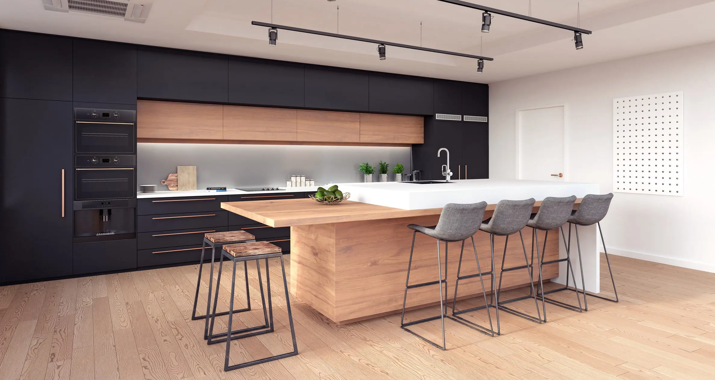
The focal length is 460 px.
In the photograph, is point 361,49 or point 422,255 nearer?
point 422,255

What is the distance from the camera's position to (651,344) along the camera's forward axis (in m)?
3.08

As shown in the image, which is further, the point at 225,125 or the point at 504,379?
the point at 225,125

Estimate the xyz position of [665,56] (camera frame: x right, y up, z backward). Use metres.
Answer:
(3.63, 1.57, -5.45)

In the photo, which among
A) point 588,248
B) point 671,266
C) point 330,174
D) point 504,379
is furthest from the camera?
point 330,174

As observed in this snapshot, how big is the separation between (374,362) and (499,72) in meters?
5.18

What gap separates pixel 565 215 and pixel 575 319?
2.65 ft

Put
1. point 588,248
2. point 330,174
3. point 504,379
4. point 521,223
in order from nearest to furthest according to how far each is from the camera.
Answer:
point 504,379, point 521,223, point 588,248, point 330,174

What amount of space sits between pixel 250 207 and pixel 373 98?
359 centimetres

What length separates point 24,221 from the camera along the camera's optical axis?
4.57 m

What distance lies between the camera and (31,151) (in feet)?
15.0

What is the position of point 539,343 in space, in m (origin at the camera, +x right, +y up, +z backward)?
(1.21, -1.03, -3.10)

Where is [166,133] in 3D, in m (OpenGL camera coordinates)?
(-2.24, 0.66, -5.44)

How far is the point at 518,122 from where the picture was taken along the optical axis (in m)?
7.28

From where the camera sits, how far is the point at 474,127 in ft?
25.0

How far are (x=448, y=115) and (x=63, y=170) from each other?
5199 mm

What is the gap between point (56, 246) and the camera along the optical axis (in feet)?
15.4

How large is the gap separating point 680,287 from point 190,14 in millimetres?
5266

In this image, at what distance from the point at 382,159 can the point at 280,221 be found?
480 centimetres

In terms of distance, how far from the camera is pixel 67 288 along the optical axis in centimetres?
440

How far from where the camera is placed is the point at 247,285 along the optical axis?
358 cm

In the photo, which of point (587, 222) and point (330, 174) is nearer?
point (587, 222)

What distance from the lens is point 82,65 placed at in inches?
187
